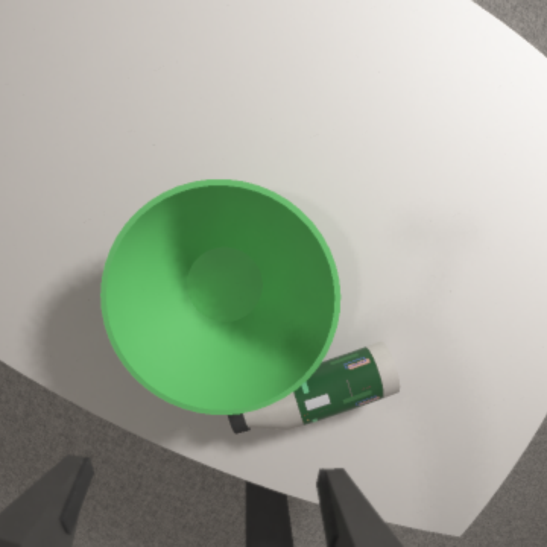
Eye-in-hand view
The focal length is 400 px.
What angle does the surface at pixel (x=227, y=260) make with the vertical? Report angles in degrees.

roughly 90°

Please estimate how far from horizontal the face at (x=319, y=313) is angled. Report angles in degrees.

roughly 66°

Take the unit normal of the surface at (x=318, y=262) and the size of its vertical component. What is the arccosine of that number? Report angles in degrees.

roughly 68°

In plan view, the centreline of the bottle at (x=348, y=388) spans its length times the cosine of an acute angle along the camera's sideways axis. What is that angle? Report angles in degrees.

roughly 18°

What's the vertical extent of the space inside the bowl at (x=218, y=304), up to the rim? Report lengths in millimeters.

roughly 78 millimeters

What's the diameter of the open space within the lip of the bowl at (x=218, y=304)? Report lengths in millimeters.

roughly 155 millimeters

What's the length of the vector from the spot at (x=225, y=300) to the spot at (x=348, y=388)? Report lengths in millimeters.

roughly 128 millimeters

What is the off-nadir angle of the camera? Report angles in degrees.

roughly 9°

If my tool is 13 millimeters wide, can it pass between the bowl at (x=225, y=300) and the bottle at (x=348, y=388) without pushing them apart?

yes

